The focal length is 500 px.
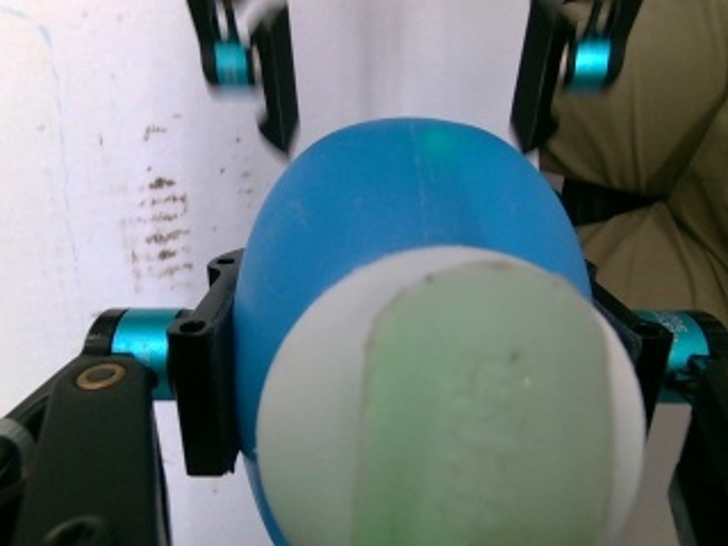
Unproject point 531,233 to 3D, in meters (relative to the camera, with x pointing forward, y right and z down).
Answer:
(0.081, 0.027, -0.006)

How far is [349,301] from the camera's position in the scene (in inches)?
2.48

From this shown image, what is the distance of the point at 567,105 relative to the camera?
439 mm

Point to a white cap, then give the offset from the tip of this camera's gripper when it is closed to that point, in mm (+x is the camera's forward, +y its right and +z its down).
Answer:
[440,399], offset (-56, 2, 7)

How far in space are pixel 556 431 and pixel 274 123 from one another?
0.122 meters

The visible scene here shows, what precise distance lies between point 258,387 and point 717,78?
1.589 feet

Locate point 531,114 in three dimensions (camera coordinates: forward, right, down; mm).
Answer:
(154, 52, -49)

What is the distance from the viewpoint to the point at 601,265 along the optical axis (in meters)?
0.453

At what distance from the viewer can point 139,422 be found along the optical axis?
6.4 cm

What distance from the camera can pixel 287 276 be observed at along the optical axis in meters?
0.078

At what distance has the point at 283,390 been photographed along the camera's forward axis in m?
0.063

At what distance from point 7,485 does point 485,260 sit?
72mm

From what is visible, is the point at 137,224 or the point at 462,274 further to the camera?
the point at 137,224

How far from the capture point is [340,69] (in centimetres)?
30.9

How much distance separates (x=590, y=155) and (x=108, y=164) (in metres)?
0.407

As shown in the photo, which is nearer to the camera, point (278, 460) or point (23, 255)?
point (278, 460)

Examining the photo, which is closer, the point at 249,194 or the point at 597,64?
the point at 597,64

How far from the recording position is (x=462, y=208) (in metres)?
0.077
